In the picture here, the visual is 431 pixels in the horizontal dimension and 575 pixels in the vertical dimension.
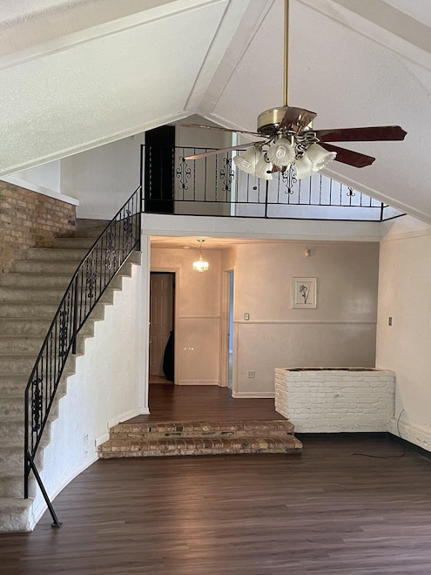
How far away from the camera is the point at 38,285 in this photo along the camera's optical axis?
6367mm

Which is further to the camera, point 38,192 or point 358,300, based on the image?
point 358,300

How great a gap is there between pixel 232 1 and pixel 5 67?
5.42 feet

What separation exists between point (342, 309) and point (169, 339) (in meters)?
3.74

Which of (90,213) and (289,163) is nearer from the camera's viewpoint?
(289,163)

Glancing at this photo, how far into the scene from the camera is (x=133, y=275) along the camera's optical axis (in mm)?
6762

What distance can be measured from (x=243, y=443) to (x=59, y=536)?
2872 millimetres

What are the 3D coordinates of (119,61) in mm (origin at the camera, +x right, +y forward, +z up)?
(-697, 3482, 1638)

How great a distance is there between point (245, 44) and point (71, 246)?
4.30m

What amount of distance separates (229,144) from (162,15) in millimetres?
6369

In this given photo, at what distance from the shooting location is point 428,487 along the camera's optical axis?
515 centimetres

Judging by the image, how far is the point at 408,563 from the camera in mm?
3594

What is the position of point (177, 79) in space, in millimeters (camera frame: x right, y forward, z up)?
(-364, 4532, 1952)

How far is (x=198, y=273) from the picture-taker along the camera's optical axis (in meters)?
9.64

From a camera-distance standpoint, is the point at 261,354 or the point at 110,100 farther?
the point at 261,354

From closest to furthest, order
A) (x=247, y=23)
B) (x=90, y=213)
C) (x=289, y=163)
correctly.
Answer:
(x=289, y=163), (x=247, y=23), (x=90, y=213)

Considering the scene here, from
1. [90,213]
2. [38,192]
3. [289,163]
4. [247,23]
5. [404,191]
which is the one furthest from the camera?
[90,213]

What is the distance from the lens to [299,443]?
247 inches

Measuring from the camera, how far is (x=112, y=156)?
28.7 ft

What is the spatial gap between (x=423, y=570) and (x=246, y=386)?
16.8 ft

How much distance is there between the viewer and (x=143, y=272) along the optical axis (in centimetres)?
709

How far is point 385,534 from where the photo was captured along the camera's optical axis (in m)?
4.03

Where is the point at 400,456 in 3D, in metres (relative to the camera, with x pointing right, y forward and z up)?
(2.40, 6.21, -2.19)
